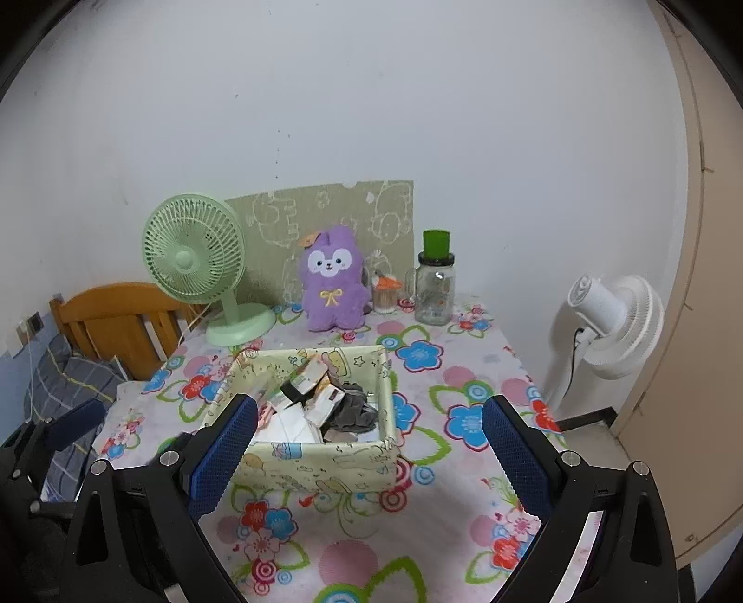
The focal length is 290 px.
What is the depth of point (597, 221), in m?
0.579
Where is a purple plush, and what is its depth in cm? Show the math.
Pixel: (334, 300)
Edge pixels: (302, 285), (361, 273)
Size in pixels = sqrt((361 - 302)**2 + (285 - 273)**2) = 60 px
Real size ~ 12.3 cm
Distance = focal length * real size / size in pixels = 290 * 12.3 / 60 = 59.5 cm
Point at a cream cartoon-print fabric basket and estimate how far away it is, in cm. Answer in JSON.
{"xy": [279, 465], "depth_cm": 23.6}
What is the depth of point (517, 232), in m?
0.616
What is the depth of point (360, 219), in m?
0.613
